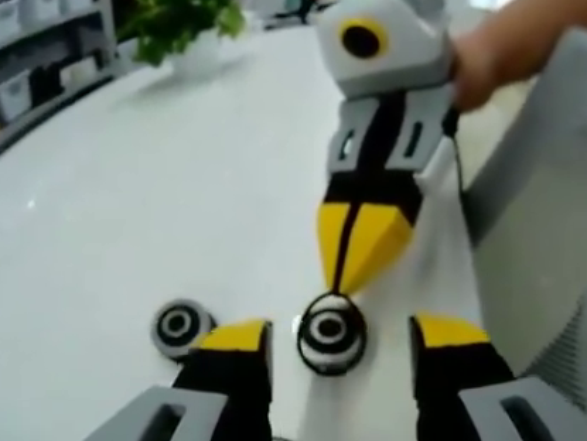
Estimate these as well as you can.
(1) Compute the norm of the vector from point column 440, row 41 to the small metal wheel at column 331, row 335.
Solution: 176 mm
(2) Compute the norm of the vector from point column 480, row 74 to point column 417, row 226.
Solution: 135 mm
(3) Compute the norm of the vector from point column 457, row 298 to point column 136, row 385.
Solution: 222 mm
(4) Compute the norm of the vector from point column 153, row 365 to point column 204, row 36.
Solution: 759 mm
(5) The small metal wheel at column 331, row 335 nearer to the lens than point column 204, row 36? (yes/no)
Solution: Yes
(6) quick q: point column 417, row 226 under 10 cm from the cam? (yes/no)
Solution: No
